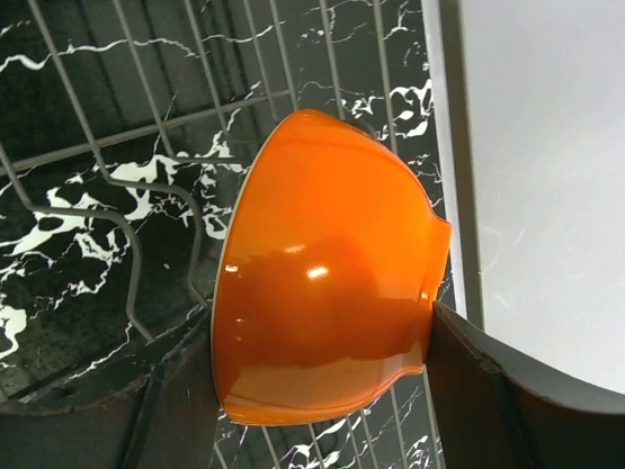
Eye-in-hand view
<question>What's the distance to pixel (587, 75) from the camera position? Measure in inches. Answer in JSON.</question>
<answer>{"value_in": 10.6}</answer>
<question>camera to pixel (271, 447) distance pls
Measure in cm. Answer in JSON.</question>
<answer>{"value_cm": 30.4}</answer>
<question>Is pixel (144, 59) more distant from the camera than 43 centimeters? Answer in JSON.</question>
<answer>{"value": false}</answer>
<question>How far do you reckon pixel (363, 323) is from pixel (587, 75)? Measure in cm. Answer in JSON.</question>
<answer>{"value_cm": 25.3}</answer>
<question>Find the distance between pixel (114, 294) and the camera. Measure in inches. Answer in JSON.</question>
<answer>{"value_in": 8.7}</answer>
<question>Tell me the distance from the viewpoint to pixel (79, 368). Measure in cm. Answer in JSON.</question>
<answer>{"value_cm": 21.6}</answer>
